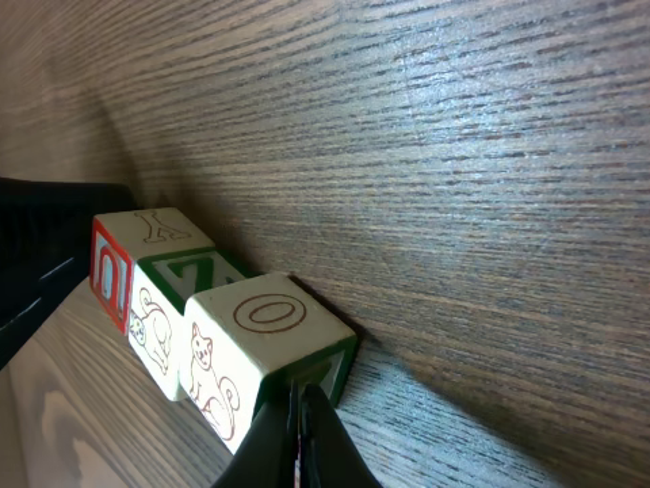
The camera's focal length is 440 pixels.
The estimated depth of the surface at 194,195 from the camera is 0.15 meters.
Measured from the camera, the surface at 159,143 is 0.16 meters away.
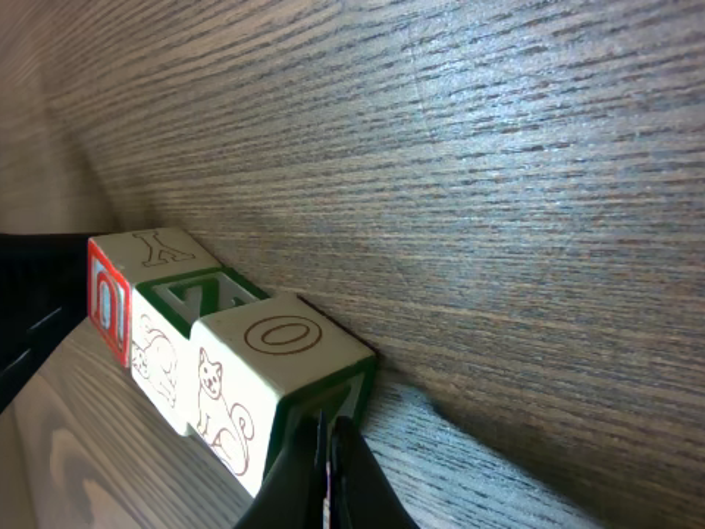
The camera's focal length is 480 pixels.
The estimated depth of the surface at 153,108 from the camera is 0.16 meters.
Measured from the camera, the surface at 623,65 is 0.07 meters away.
